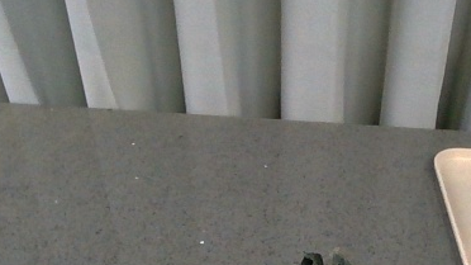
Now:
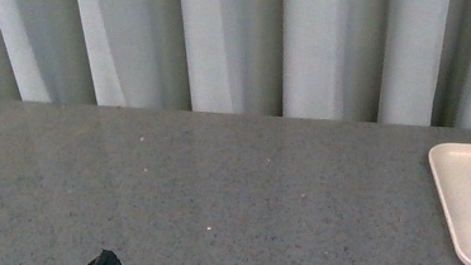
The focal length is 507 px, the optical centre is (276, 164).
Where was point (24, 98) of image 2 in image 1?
[12, 100]
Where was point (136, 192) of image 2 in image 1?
[125, 202]
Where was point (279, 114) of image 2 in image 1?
[277, 116]
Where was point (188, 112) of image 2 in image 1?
[181, 114]
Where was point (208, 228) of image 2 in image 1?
[201, 242]
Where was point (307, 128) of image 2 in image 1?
[306, 132]
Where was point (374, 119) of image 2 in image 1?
[376, 122]
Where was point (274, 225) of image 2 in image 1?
[271, 238]
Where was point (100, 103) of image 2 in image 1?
[90, 105]
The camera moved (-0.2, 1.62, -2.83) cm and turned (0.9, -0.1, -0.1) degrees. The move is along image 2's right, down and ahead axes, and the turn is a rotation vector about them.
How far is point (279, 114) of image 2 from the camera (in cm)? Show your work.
In image 1: (277, 116)
Lens distortion: small
Corrected for the turn = (277, 116) rotated by (-0.9, 0.1, 0.1) degrees = (278, 124)
Parallax in y = 124 - 114 = 10 px
Pixels from centre = 124 - 164 = -40 px
Depth = (focal length * move down - pixels from centre * move ahead) / parallax = (507 * 1.62 - (-40) * (-2.83)) / 10 = (821.34 - 113.2) / 10 = 708.14 / 10 = 70.8 cm
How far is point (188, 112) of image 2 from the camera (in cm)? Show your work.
In image 1: (181, 114)
Lens distortion: small
Corrected for the turn = (181, 114) rotated by (-0.9, 0.1, 0.1) degrees = (182, 122)
Parallax in y = 122 - 112 = 10 px
Pixels from centre = 122 - 164 = -42 px
Depth = (focal length * move down - pixels from centre * move ahead) / parallax = (507 * 1.62 - (-42) * (-2.83)) / 10 = (821.34 - 118.86) / 10 = 702.48 / 10 = 70.2 cm
